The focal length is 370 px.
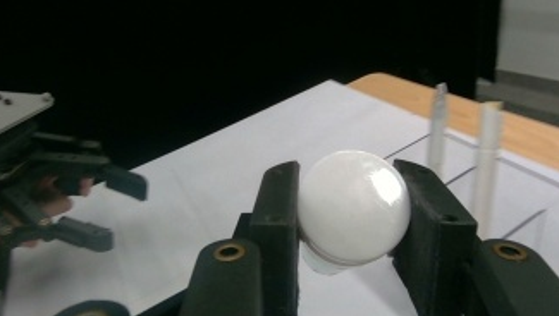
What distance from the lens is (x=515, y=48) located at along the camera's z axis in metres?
1.579

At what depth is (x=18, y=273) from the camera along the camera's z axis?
1.353 feet

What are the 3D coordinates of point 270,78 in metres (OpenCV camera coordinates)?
(-0.022, -0.224, 1.064)

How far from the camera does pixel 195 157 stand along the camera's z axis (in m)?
0.528

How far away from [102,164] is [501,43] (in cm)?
181.8

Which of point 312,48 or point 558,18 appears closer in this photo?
point 312,48

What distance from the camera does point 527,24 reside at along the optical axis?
1487 millimetres

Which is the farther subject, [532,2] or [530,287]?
[532,2]

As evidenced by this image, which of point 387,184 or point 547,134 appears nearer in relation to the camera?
point 387,184

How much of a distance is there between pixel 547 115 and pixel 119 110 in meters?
1.536

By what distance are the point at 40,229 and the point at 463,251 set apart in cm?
31.0

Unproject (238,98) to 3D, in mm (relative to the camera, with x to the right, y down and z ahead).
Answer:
(-108, -159, 1024)

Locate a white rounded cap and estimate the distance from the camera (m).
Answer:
[351, 205], 0.086 m

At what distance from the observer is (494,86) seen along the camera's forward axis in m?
1.696

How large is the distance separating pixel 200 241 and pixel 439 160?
0.246m

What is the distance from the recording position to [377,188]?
8.7 cm

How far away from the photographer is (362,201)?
0.086 meters

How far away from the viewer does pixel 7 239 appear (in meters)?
0.291
